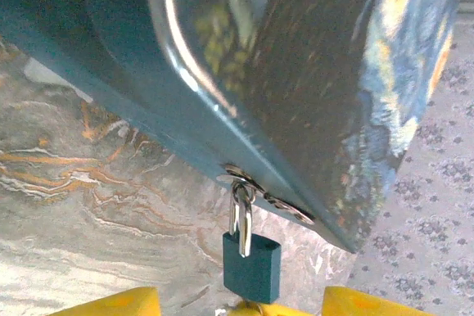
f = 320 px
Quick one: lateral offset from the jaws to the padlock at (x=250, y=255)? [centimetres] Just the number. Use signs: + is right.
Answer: 0.4
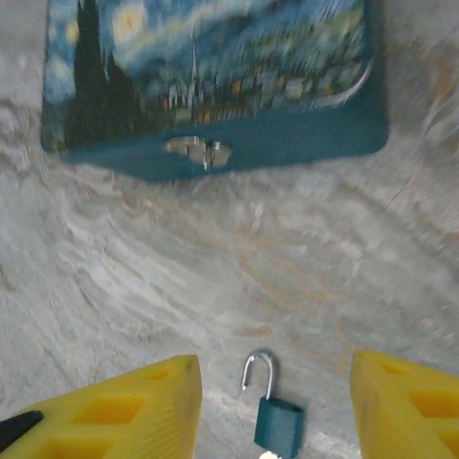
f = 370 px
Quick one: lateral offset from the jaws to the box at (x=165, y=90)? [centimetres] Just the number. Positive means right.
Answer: -4.8
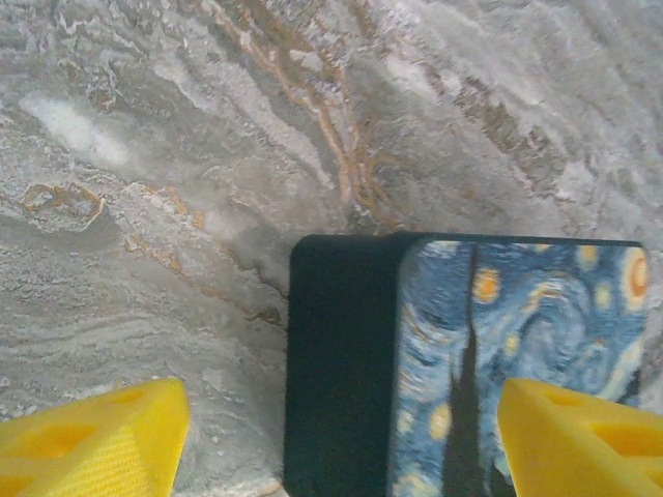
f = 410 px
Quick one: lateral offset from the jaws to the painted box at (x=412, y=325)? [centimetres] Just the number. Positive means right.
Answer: 2.1
